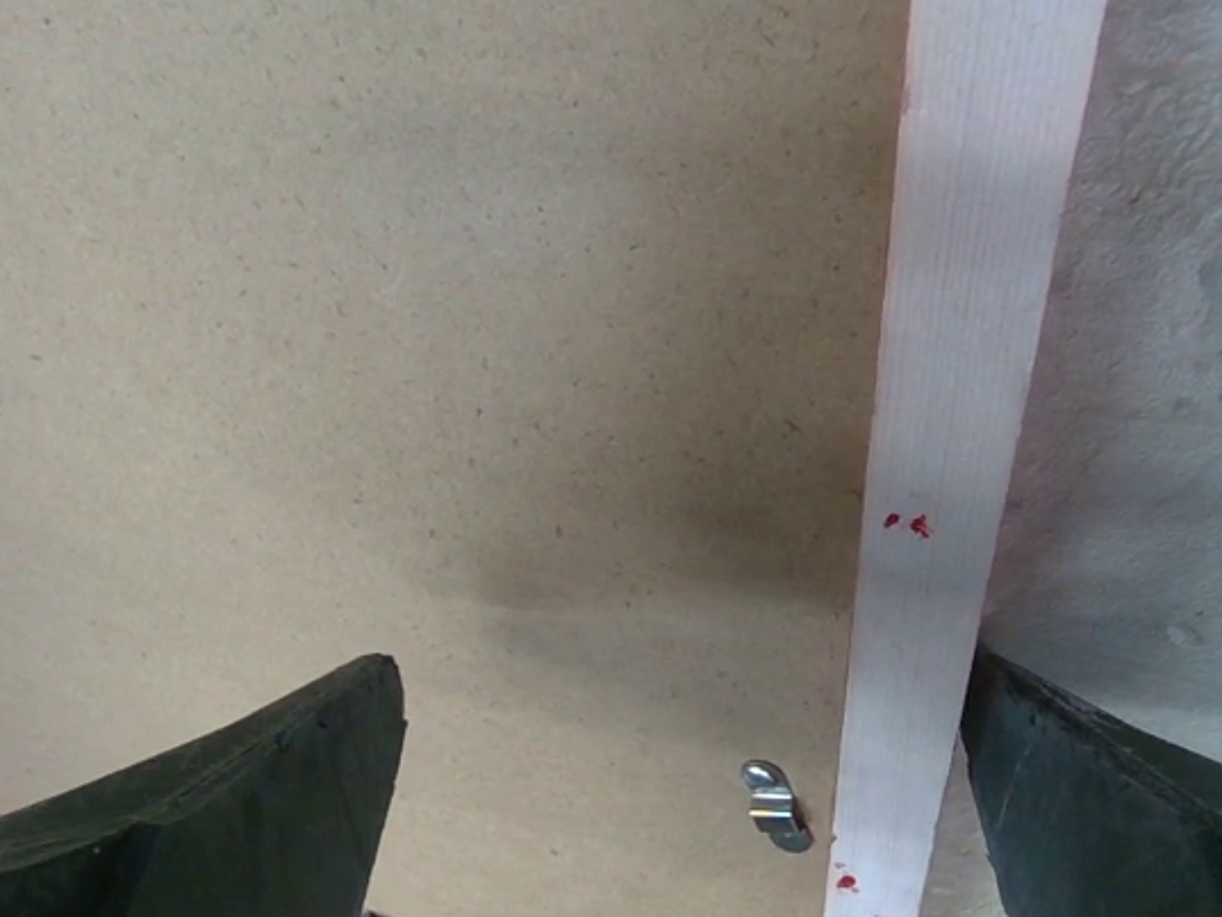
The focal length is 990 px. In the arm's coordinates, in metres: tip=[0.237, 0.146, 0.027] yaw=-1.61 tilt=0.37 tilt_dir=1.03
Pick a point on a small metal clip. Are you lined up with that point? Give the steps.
Small metal clip: at (770, 806)
Spot straight below the gripper: (710, 615)
Offset right in the picture ≈ 0.012 m
Offset up in the picture ≈ -0.046 m
Picture right, in the arm's axes = (cos(yaw), sin(yaw)) = (cos(-1.61), sin(-1.61)) = (-0.039, -0.999)
Picture up, in the arm's axes = (-sin(yaw), cos(yaw)) = (0.999, -0.039)
Move = offset right * picture right + offset up * picture up = 0.012 * (-0.039, -0.999) + (-0.046) * (0.999, -0.039) = (-0.046, -0.010) m
Goal = tip + move = (0.237, 0.146) + (-0.046, -0.010) = (0.191, 0.136) m
Length of the move = sqrt((-0.046)^2 + (-0.010)^2) = 0.047 m
Lined up (within 0.02 m)? 0.047 >= 0.02, so no
